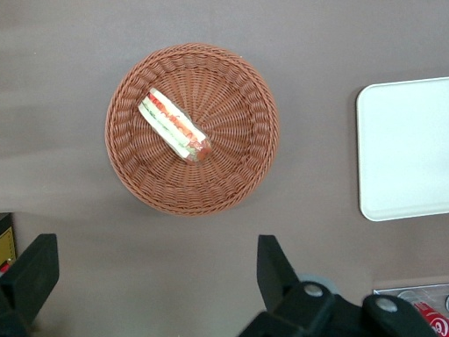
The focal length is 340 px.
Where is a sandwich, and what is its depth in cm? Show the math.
Position in the image: (175, 125)
Edges: (162, 137), (185, 115)
Apparent size = √((185 - 162)² + (137 - 115)²) = 32 px
Actual size ≈ 5.0 cm
Depth = focal length × actual size / apparent size = 340 × 5.0 / 32 = 53.1 cm
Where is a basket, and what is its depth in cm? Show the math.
Position in the image: (245, 170)
Edges: (130, 191), (253, 68)
Apparent size = √((253 - 130)² + (191 - 68)²) = 174 px
Actual size ≈ 29.4 cm
Depth = focal length × actual size / apparent size = 340 × 29.4 / 174 = 57.4 cm
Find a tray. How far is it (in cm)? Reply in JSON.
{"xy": [416, 149], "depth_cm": 65.1}
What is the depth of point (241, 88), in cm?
59.8
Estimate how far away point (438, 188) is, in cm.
66.2
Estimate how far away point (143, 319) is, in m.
0.671
